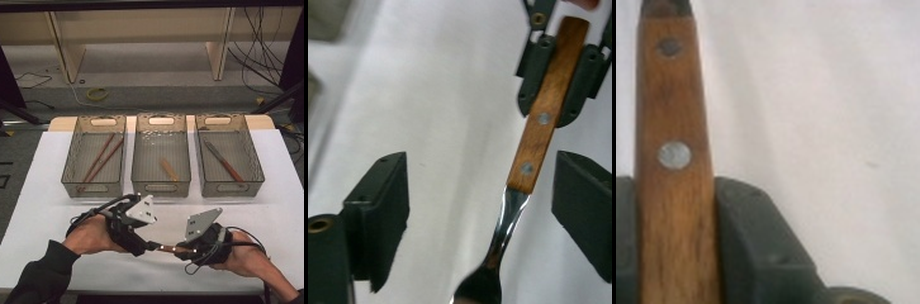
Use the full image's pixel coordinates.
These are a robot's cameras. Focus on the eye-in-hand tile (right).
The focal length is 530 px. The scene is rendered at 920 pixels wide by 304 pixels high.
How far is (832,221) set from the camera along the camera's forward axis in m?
0.17

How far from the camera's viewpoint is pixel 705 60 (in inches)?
7.28

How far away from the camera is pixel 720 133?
174 millimetres

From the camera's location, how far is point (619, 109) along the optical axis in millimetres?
169

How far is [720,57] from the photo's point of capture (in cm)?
18.7

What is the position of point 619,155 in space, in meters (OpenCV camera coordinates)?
(-0.046, 0.001, 0.162)

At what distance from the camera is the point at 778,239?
8.1 cm

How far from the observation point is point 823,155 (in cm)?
18.0

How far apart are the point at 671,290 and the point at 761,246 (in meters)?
0.02

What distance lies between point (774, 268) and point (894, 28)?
0.502 ft

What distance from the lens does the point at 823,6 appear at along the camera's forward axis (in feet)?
0.68

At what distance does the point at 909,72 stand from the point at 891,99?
0.01 metres

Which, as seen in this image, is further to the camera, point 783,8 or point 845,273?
point 783,8

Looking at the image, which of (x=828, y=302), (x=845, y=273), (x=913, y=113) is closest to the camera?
(x=828, y=302)

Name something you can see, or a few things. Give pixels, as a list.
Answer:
- fork (671, 194)

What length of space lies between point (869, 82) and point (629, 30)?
3.28 inches

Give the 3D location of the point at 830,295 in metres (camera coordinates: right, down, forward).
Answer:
(0.008, 0.019, 0.073)

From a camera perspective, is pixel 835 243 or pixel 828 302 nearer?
pixel 828 302
